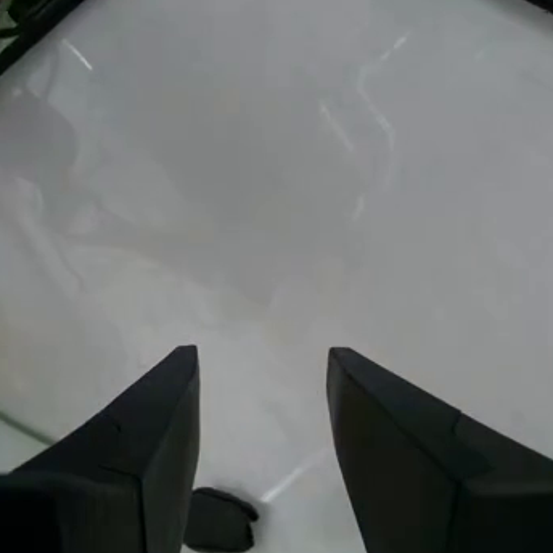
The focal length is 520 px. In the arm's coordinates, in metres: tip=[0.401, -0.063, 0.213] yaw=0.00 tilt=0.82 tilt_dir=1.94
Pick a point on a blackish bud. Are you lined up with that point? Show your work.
Blackish bud: at (222, 524)
Going straight down, the gripper lands at: (374, 444)
Gap right in the image ~ -0.083 m
Gap up in the image ~ -0.042 m
Image right, in the arm's axes = (cos(yaw), sin(yaw)) = (cos(0.00), sin(0.00)) = (1.000, 0.000)
Image up, in the arm's axes = (-sin(yaw), cos(yaw)) = (0.000, 1.000)
Move = gap right * image right + gap up * image up = -0.083 * (1.000, 0.000) + (-0.042) * (0.000, 1.000) = (-0.083, -0.042) m
Target = tip + move = (0.401, -0.063) + (-0.083, -0.042) = (0.318, -0.105) m
Distance to move = sqrt((-0.083)**2 + (-0.042)**2) = 0.093 m
Lined up (within 0.02 m)? 0.093 >= 0.02, so no
